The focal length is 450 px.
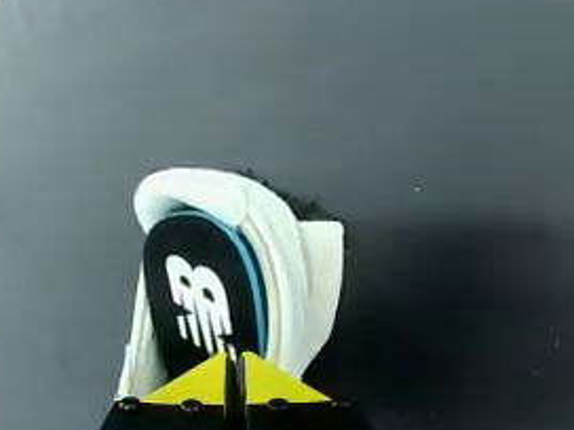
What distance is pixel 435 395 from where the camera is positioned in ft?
0.754

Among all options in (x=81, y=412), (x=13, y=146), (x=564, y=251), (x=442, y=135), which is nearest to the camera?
(x=564, y=251)

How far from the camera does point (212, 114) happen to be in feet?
1.061

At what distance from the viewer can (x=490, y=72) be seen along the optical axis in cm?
25.6

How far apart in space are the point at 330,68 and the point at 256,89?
0.185ft

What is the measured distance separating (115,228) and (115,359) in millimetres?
103

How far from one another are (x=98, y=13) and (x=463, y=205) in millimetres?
401

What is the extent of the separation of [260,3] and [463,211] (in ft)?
0.740

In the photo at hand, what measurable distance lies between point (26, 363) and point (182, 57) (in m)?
0.308

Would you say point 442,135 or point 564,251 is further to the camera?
point 442,135

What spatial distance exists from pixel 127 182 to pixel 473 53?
27.4 centimetres

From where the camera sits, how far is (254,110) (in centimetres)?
31.1

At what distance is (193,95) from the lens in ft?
1.096

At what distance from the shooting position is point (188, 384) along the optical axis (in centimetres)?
9.6

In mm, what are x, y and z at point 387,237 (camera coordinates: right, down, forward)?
(60, 13, 260)

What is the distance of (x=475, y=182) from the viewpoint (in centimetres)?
24.8

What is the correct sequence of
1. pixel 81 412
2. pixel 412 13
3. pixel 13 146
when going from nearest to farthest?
pixel 412 13, pixel 81 412, pixel 13 146

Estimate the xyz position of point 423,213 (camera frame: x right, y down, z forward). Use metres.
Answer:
(0.081, 0.000, 0.256)

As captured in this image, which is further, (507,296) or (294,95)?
(294,95)

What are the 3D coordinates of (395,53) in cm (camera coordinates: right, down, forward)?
(7.6, -10.8, 28.3)

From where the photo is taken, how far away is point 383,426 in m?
0.235

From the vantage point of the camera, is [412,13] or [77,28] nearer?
[412,13]

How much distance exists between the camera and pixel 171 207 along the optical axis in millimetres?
196
